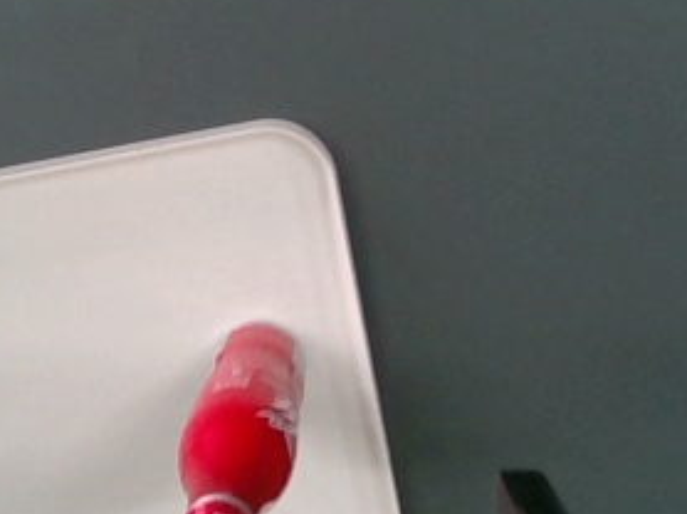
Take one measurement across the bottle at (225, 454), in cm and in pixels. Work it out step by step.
Real span ≈ 4.5 cm
Opposite edges: (182, 448), (292, 464)
Span in pixels = √((292 - 182)² + (464 - 448)²) = 111 px
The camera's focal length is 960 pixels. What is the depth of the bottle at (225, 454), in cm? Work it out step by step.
Distance from the camera = focal length × real span / span in pixels = 960 × 4.5 / 111 = 38.9 cm
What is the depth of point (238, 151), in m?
0.500
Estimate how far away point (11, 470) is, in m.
0.538
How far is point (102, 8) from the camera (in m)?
0.493
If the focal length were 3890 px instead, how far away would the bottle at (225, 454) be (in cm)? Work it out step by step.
Distance from the camera = focal length × real span / span in pixels = 3890 × 4.5 / 111 = 157.7 cm
